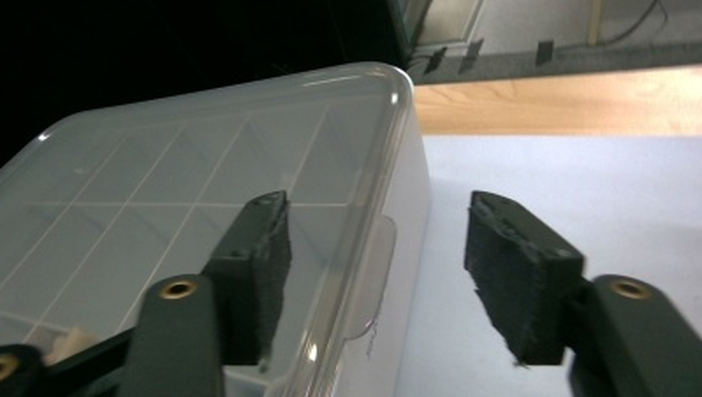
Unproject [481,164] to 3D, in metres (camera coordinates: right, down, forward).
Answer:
(0.081, -0.021, 0.238)

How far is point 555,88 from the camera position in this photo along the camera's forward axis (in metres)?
0.284

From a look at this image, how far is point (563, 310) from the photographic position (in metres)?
0.071

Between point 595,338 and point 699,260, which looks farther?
point 699,260

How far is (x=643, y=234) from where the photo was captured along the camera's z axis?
0.178 meters

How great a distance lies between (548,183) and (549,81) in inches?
4.74

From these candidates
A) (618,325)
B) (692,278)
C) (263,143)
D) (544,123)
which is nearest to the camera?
(618,325)

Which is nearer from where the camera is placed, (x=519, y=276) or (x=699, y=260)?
(x=519, y=276)

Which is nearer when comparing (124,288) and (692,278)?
(692,278)

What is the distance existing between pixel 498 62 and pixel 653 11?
0.504m

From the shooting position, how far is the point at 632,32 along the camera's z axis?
4.143 ft

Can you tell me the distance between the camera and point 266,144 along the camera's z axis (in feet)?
0.789

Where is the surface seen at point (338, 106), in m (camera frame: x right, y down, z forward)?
(-0.007, -0.055, 0.226)

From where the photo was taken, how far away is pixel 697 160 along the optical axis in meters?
0.191

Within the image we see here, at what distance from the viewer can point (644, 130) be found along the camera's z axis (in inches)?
9.20

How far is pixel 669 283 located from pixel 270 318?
17.2 cm

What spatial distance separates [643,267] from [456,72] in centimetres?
141.9

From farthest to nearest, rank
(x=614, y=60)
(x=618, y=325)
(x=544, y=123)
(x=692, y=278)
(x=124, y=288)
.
(x=614, y=60)
(x=544, y=123)
(x=124, y=288)
(x=692, y=278)
(x=618, y=325)

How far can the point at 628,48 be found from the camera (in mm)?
1222

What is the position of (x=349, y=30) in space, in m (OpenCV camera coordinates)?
(-0.006, -0.542, 1.233)

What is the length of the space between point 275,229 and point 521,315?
53 mm

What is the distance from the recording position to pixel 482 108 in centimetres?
29.8

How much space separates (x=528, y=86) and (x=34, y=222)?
0.385 meters
